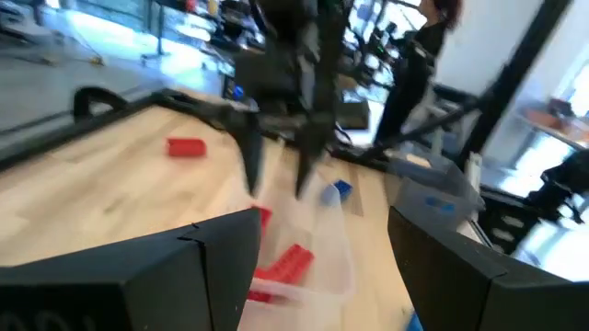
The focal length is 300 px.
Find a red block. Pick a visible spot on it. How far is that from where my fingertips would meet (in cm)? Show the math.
Where the fingertips would meet: at (325, 220), depth ≈ 11.0 cm
Red block: at (185, 147), depth ≈ 52.3 cm
Forward = object depth − fingertip depth = 52.3 − 11.0 = 41.3 cm
Right of the fingertips ≈ -20.7 cm
Down from the fingertips ≈ -5.6 cm
Distance = √(forward² + right² + down²) = √(41.3² + (-20.7)² + (-5.6)²) = 46.5 cm
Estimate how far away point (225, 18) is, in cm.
343.6
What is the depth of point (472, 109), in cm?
63.3
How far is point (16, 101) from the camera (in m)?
2.154
